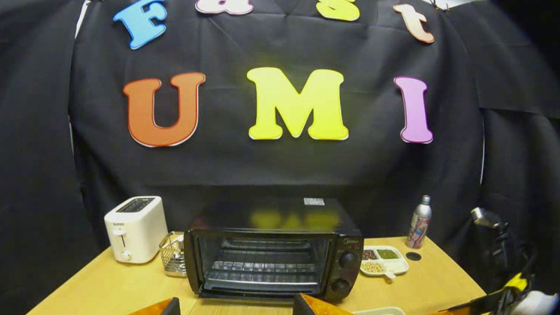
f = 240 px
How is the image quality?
Fairly bright but slightly soft.
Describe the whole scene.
A light wooden table holds several kitchen items, including a toaster, a wire holder, a toaster oven, a divided dish of food and a bottle. Behind it hangs a black cloth decorated with large colorful letters. Parts of the gripper show at the bottom edge, and some equipment with cables is at the right.
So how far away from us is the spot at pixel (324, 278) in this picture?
From the lens, the spot at pixel (324, 278) is about 39.7 centimetres away.
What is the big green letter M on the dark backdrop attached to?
The big letter M is yellow, not green, and it is on the black cloth.
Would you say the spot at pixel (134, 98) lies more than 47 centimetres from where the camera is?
yes
